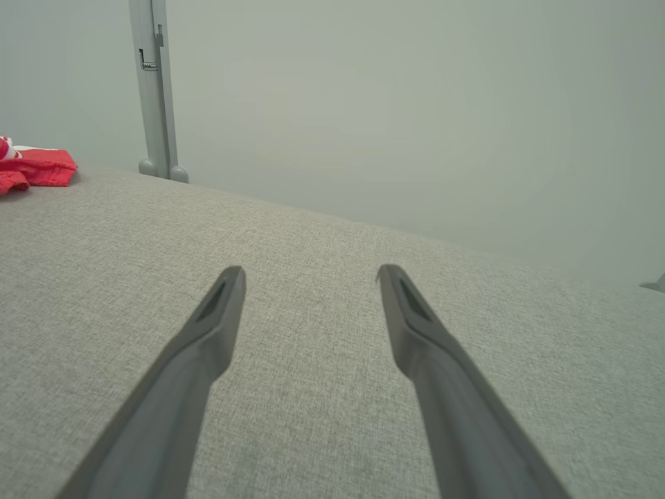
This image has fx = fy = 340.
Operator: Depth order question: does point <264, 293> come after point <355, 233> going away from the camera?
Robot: no
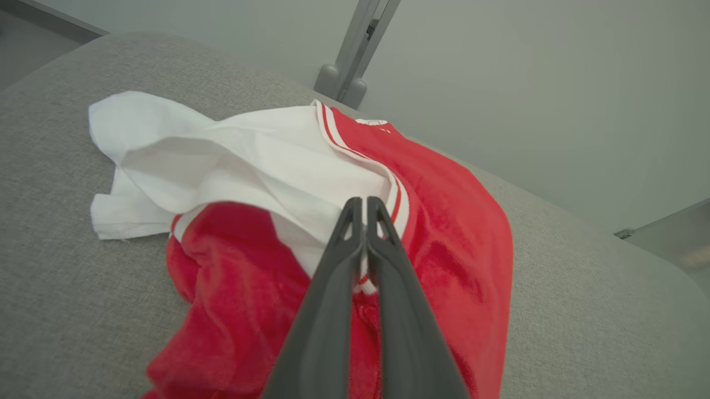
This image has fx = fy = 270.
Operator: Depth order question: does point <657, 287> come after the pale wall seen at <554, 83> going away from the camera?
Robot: no
